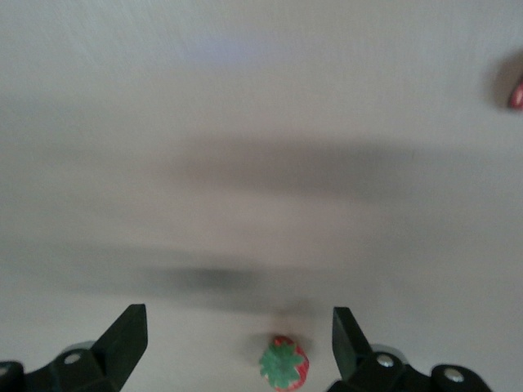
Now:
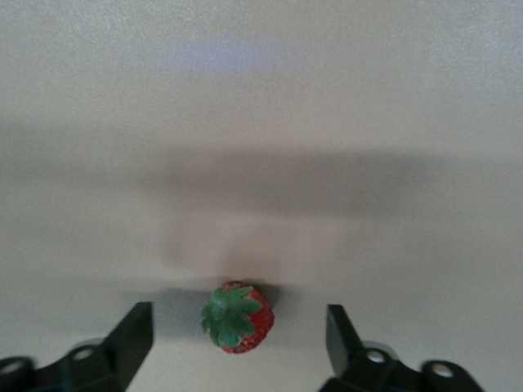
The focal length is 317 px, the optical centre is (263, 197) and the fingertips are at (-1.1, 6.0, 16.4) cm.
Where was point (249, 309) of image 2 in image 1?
[296, 363]
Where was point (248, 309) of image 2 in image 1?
[296, 363]
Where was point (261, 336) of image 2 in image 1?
[303, 380]
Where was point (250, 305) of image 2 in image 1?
[297, 360]
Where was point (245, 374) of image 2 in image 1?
out of view
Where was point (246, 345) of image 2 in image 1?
[293, 388]
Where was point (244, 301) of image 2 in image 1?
[293, 357]
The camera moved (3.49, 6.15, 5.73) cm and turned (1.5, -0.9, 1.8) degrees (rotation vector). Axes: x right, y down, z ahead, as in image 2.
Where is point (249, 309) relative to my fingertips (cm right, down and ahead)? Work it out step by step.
Same point in image 1: (296, 363)
Lens distortion: small
Corrected for the turn = (296, 363) rotated by (-1.5, 0.9, -1.8) degrees = (307, 373)
Shift in y = 373 - 309 = 64 px
Pixels from centre = 373 - 197 = 176 px
Depth = (focal length * move down - pixels from centre * move ahead) / shift = (317 * 6.15 - 176 * 5.73) / 64 = (1949.55 - 1008.48) / 64 = 941.07 / 64 = 14.7 cm
Right of the camera = (x - centre x) * depth / focal length = (249 - 263) * 14.7 / 317 = -0.6 cm
Down from the camera = (y - centre y) * depth / focal length = (309 - 197) * 14.7 / 317 = 5.2 cm
From the fingertips = (right, down, depth) - fingertips = (-0.6, 5.2, 14.7) - (-1.1, 6.0, 16.4) = (0.5, -0.8, -1.7) cm
If I closed now, would that point be between the fingertips? yes
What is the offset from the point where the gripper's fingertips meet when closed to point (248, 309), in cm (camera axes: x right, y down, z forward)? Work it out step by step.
Same point in image 1: (296, 363)
Lens distortion: small
Corrected for the turn = (296, 363) rotated by (-1.5, 0.9, -1.8) degrees = (307, 373)
Shift in y = 373 - 309 = 64 px
Pixels from centre = 373 - 197 = 176 px
Depth = (focal length * move down - pixels from centre * move ahead) / shift = (317 * 6.15 - 176 * 5.73) / 64 = (1949.55 - 1008.48) / 64 = 941.07 / 64 = 14.7 cm
Right of the camera = (x - centre x) * depth / focal length = (248 - 263) * 14.7 / 317 = -0.7 cm
Down from the camera = (y - centre y) * depth / focal length = (309 - 197) * 14.7 / 317 = 5.2 cm
From the fingertips = (right, down, depth) - fingertips = (-0.7, 5.2, 14.7) - (-1.1, 6.0, 16.4) = (0.4, -0.8, -1.7) cm
If I closed now, would that point be between the fingertips? yes
